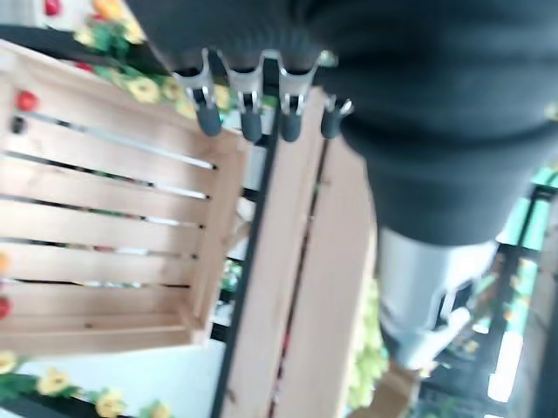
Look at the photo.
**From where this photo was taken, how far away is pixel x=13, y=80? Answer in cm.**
37.7 cm.

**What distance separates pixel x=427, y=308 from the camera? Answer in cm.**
11.6 cm.

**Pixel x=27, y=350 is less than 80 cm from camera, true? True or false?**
True.

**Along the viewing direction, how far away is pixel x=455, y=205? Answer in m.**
0.075 m.

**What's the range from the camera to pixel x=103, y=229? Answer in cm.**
50.9 cm.

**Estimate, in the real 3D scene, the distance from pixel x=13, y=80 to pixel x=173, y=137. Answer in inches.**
9.0 in.

